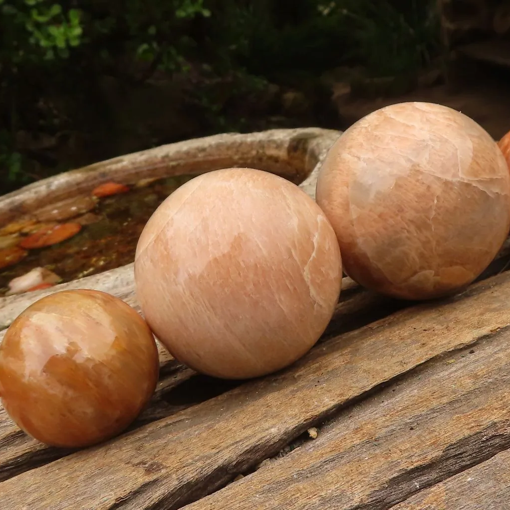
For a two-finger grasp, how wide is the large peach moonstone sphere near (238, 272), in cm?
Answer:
~8.0 cm
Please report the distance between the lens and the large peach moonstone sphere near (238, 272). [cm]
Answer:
~37.8 cm
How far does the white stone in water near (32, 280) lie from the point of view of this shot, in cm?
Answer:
~52.5 cm
